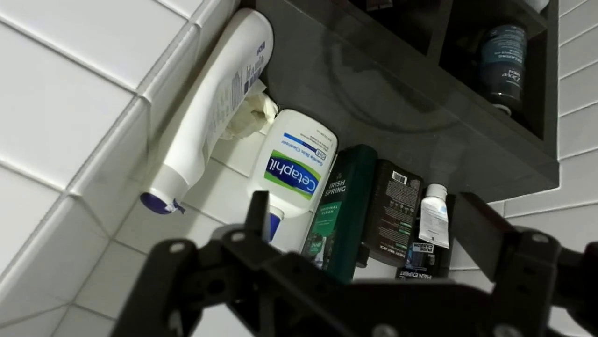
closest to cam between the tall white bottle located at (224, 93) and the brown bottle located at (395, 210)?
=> The tall white bottle is in front.
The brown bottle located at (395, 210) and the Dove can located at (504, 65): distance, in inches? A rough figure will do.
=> My estimate is 11 in.
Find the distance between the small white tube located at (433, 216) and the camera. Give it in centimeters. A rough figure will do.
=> The small white tube located at (433, 216) sits about 49 cm away.
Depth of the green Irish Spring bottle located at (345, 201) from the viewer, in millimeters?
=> Around 454 mm.
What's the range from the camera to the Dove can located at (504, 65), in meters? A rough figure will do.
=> The camera is 0.52 m from the Dove can located at (504, 65).
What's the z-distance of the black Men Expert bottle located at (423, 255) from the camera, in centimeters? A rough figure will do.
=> About 48 cm from the camera.
